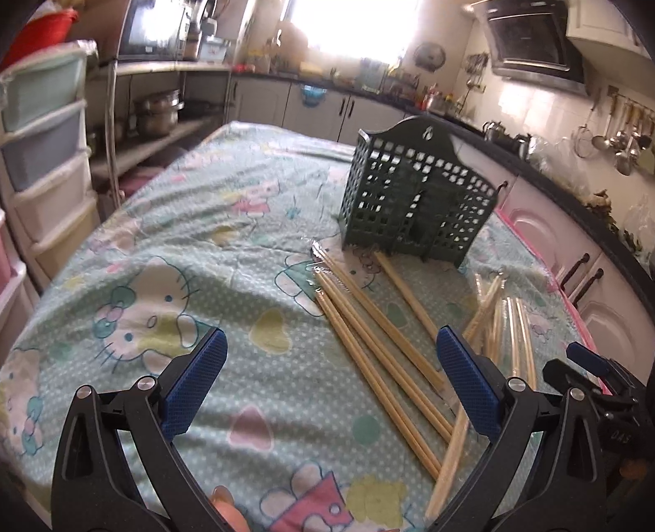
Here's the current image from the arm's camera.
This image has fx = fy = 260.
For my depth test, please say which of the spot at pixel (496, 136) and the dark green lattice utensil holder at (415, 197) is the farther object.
My answer is the spot at pixel (496, 136).

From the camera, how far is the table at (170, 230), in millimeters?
Somewhere near 237 mm.

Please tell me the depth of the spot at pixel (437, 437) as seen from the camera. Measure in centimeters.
I'd say 13.9 cm.

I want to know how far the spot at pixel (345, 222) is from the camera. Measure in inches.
It's about 11.3 in away.

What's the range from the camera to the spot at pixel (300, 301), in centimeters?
Roughly 21.1 cm.

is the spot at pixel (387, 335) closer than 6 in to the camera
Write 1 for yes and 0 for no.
0

